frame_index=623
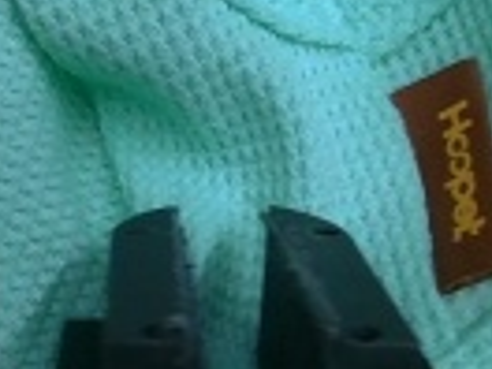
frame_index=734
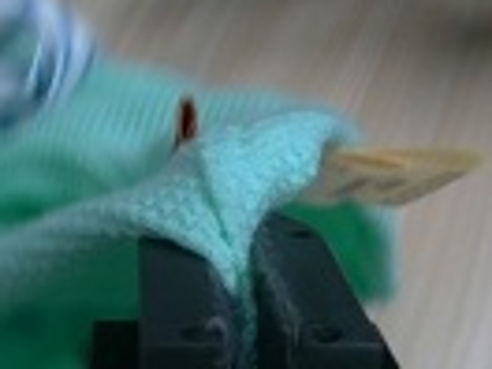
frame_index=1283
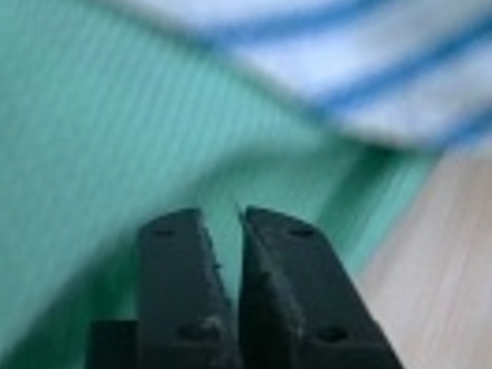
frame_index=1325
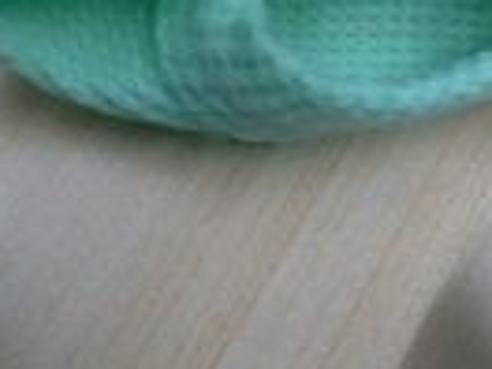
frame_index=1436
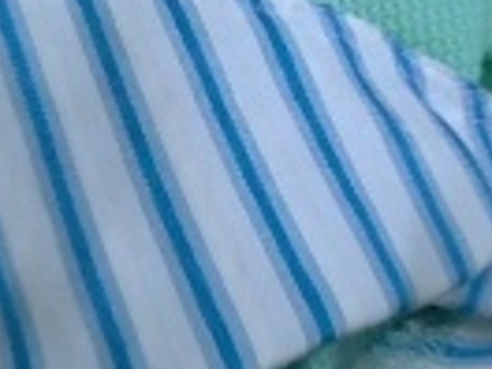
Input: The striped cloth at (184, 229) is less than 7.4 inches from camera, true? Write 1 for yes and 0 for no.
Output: 1
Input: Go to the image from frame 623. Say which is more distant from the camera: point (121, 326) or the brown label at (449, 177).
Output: brown label at (449, 177)
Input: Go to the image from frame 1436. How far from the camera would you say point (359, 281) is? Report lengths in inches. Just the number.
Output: 4.4
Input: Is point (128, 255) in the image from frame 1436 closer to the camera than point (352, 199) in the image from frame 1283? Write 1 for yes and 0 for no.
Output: 1
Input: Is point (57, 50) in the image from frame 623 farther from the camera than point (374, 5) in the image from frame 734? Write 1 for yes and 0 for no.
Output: 0
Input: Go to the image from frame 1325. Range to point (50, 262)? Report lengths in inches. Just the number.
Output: 4.3
